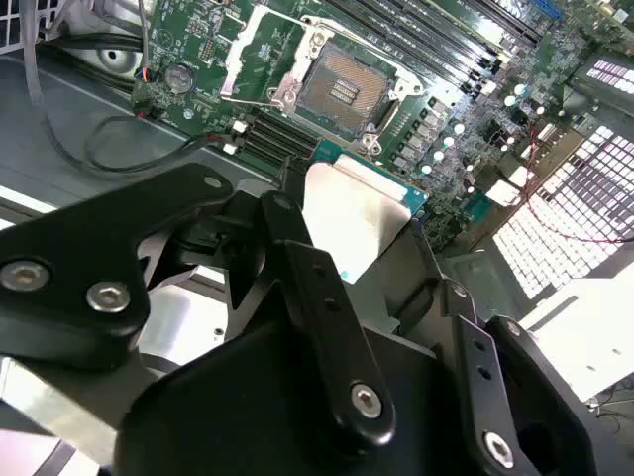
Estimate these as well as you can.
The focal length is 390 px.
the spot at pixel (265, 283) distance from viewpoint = 9.5 centimeters.
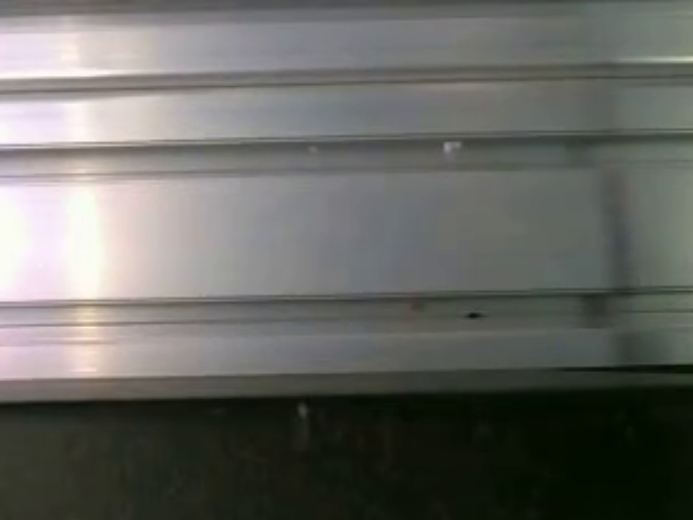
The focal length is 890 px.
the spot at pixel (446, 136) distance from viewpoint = 23.5 centimeters.
